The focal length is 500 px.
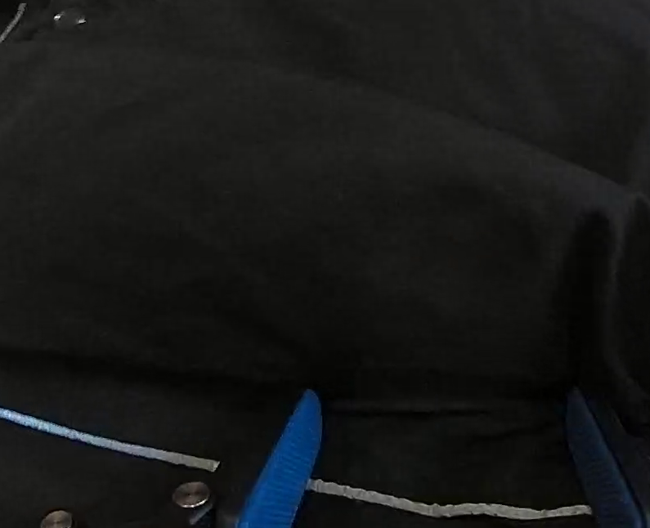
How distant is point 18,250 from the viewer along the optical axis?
0.134m

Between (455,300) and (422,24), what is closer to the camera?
(455,300)

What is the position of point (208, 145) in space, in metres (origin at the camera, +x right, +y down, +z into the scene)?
(-0.033, -0.032, 0.133)

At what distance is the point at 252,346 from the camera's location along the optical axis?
0.430ft

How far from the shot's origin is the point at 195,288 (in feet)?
0.425

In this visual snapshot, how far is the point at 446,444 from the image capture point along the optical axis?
12.3cm

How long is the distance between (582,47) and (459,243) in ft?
0.305

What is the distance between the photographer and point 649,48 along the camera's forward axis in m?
0.142

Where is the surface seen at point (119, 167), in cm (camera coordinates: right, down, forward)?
(-6.0, -2.6, 13.4)

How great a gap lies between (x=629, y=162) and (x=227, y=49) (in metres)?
0.139

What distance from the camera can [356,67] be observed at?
0.513 feet

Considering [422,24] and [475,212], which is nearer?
[475,212]

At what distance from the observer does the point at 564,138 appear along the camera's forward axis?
0.461ft

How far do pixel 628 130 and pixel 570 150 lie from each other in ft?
0.077

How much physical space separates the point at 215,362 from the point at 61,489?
6.9 cm

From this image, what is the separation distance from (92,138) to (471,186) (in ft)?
0.364

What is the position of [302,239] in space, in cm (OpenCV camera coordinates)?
(-0.5, -0.6, 12.4)

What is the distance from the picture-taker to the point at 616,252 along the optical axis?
0.348 ft

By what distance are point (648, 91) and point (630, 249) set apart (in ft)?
0.242

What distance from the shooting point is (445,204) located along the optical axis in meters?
0.119
